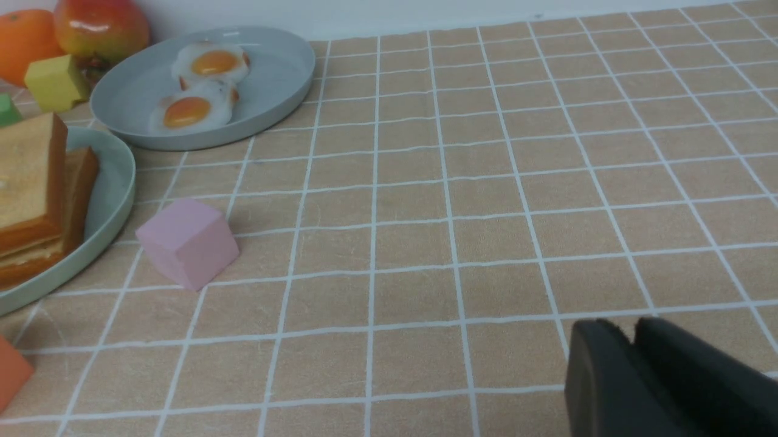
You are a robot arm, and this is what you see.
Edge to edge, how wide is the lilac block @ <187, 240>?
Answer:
5.1 centimetres
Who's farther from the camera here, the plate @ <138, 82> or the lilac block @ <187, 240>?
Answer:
the plate
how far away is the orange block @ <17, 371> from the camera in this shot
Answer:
27.3 centimetres
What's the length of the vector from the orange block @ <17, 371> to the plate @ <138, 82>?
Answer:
29.8 centimetres
